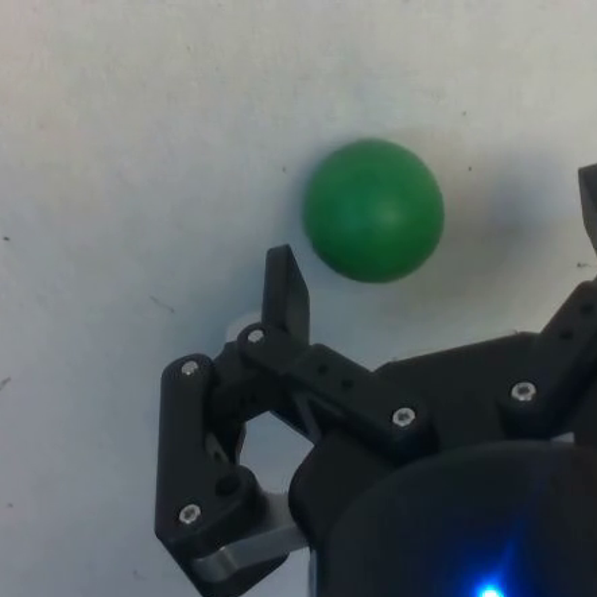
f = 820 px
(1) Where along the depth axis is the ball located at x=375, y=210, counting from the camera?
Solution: The depth is 0.236m.
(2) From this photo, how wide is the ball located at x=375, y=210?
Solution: About 0.043m.
